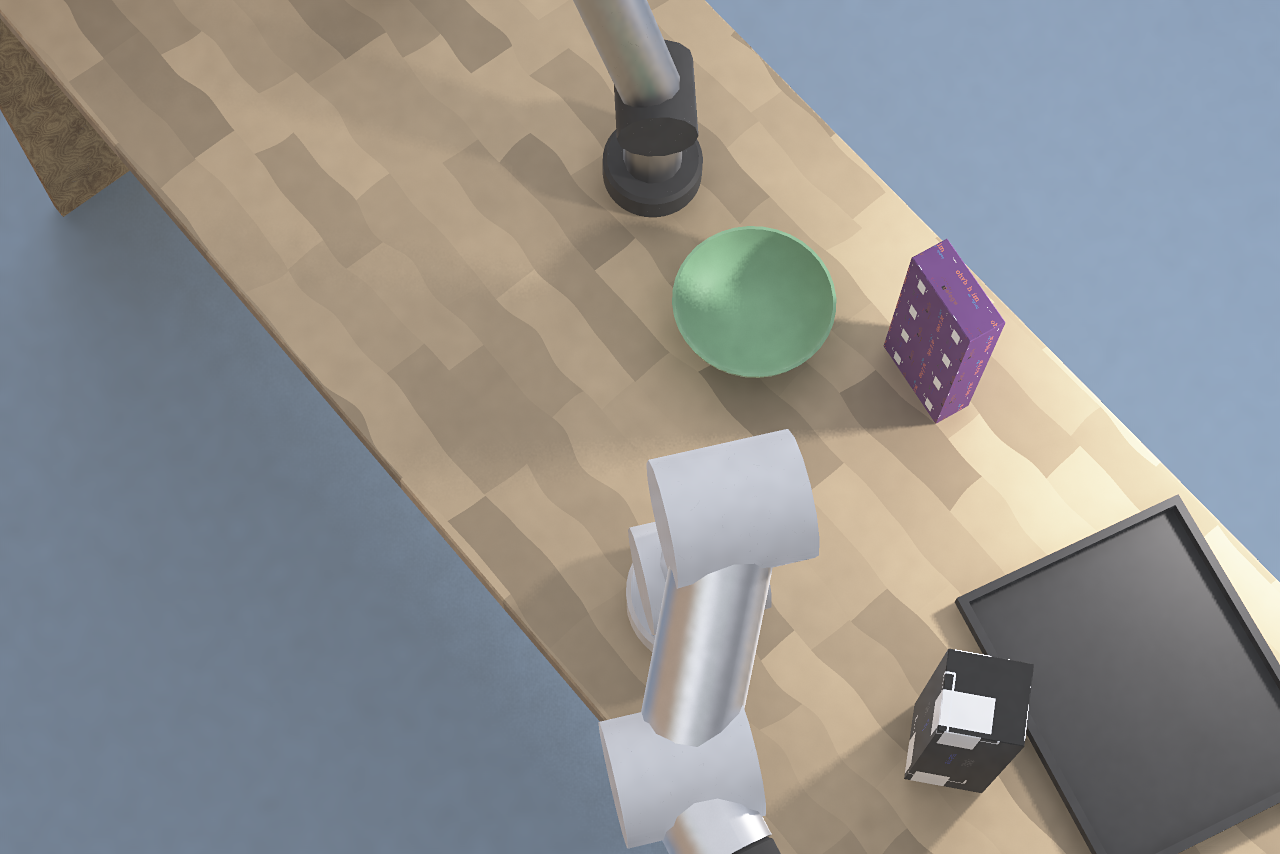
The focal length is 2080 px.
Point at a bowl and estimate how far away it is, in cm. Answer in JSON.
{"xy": [754, 301], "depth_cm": 191.7}
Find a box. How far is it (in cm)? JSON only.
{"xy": [969, 721], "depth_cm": 158.9}
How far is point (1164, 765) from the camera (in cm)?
177.2
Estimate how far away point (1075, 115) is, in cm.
283.4
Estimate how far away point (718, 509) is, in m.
1.393
